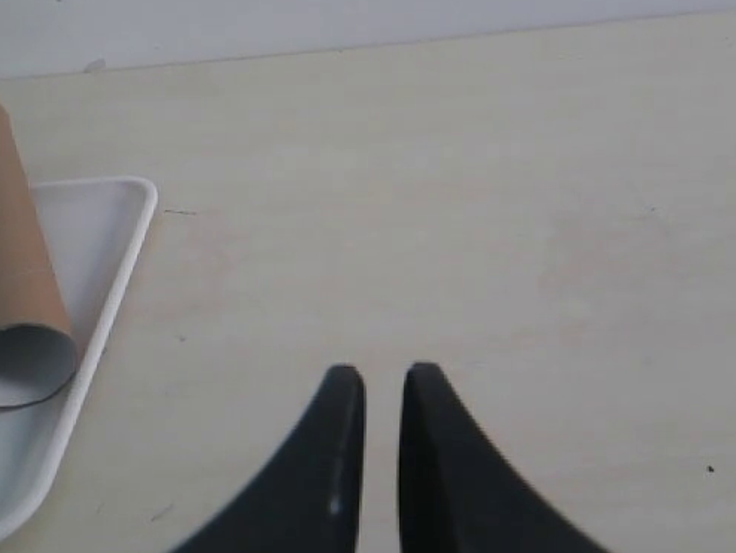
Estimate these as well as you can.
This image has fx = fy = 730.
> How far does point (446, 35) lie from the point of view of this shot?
Looks like 0.654m.
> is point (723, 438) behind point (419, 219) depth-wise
Nope.
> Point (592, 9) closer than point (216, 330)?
Nope.
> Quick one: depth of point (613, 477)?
It's 0.300m away.
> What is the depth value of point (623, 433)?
About 0.316m from the camera.
